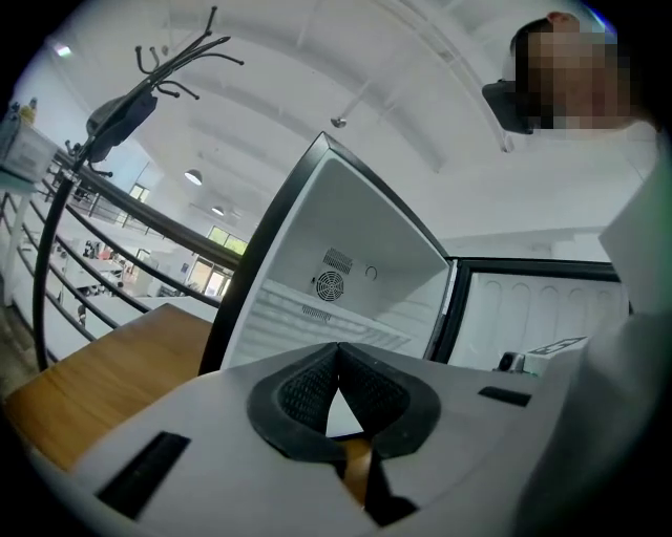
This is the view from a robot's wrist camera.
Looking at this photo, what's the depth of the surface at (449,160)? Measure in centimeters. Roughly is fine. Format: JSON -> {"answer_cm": 259}
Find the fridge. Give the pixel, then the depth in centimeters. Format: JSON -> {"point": [345, 282], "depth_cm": 46}
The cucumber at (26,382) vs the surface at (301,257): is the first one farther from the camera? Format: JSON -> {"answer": null}
